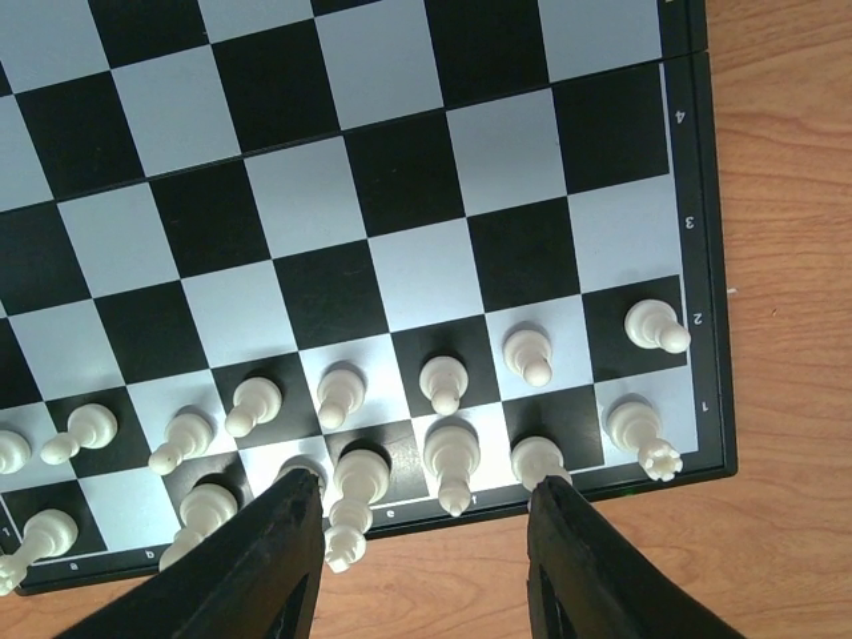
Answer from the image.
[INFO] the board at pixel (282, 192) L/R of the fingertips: left
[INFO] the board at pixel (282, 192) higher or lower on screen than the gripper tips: higher
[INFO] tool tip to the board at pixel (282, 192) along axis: 9.0 cm
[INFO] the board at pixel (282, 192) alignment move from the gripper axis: 4.7 cm to the left, 3.3 cm up
